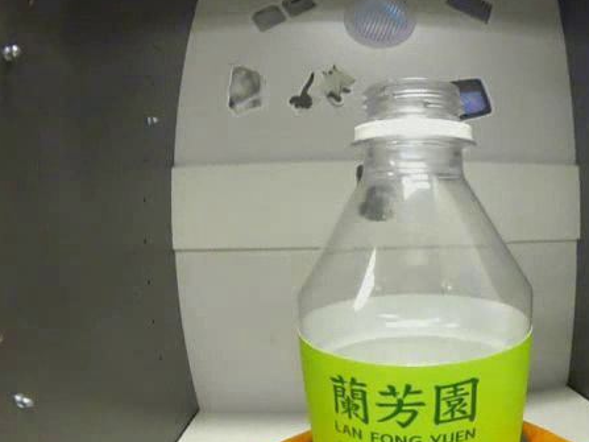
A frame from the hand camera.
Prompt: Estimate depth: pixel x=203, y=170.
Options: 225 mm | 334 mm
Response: 334 mm

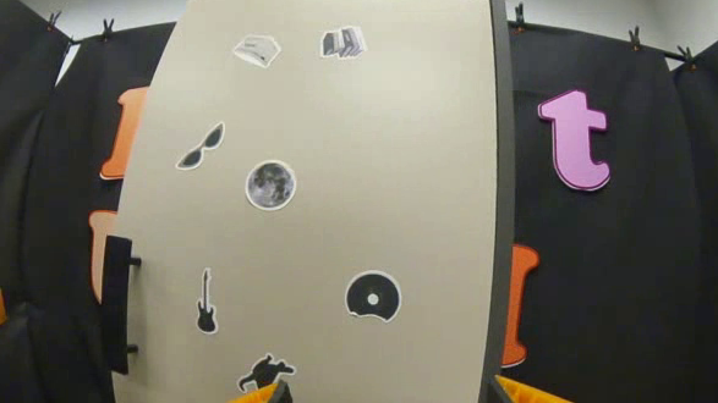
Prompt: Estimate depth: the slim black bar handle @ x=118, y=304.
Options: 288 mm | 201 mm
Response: 288 mm

